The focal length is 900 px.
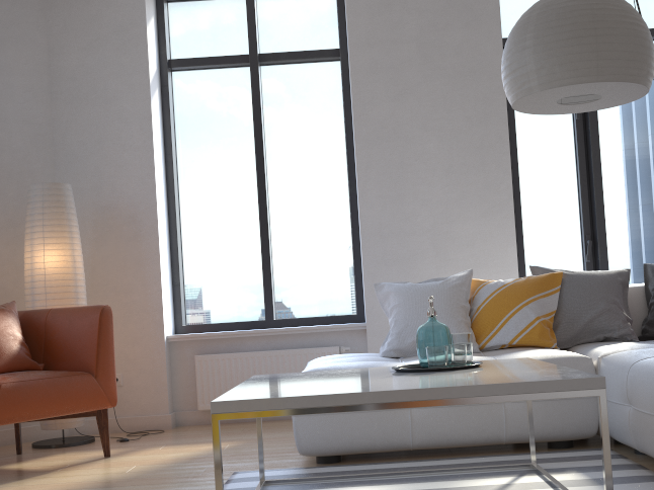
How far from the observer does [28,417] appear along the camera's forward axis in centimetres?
423

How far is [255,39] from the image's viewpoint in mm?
6266

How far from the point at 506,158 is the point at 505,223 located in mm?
420

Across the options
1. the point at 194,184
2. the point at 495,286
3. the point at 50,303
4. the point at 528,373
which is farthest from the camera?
the point at 194,184

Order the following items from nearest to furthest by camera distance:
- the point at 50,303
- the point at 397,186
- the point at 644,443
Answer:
the point at 644,443 → the point at 50,303 → the point at 397,186

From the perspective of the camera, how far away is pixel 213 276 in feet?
20.6

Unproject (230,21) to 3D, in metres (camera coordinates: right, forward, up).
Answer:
(-0.68, 6.41, 1.56)

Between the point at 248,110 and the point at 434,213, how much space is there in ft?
5.08

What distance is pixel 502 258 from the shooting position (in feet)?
18.9

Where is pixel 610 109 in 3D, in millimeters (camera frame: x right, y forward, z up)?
(1987, 6282, 944)

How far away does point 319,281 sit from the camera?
20.5ft

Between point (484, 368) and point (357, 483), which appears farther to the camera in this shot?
point (357, 483)

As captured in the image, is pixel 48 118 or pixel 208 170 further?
pixel 208 170

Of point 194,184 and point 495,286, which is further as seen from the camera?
point 194,184

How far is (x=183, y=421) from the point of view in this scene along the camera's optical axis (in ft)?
19.3

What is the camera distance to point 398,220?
19.0ft

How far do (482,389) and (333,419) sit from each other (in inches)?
60.7

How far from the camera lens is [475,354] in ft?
14.5

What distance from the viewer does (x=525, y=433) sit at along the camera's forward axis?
3.87 meters

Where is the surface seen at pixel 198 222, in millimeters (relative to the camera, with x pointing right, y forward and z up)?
(-892, 6306, 157)

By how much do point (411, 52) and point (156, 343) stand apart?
2506mm

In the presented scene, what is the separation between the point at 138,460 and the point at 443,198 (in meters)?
2.56

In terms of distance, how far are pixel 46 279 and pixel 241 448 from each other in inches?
62.4
